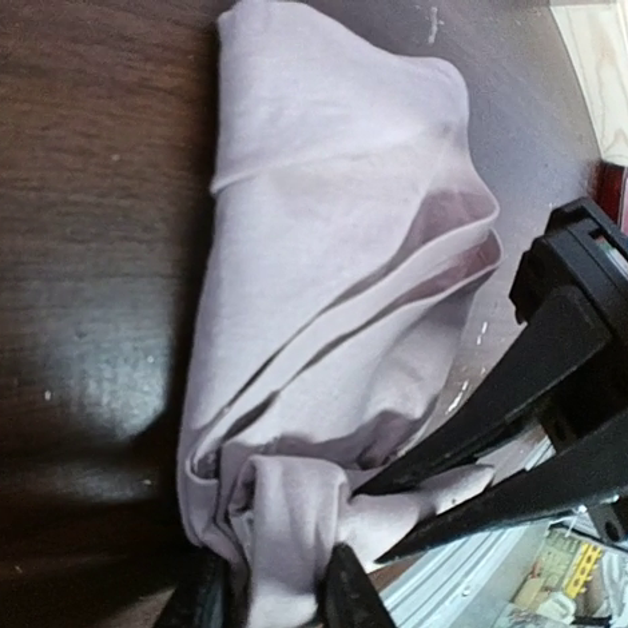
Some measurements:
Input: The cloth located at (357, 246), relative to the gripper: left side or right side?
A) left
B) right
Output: B) right
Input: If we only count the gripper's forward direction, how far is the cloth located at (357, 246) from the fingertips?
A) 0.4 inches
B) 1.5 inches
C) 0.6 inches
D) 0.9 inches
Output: B) 1.5 inches
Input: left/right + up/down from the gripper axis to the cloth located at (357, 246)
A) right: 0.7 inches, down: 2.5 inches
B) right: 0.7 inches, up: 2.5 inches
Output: B) right: 0.7 inches, up: 2.5 inches
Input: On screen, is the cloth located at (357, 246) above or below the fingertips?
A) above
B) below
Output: A) above
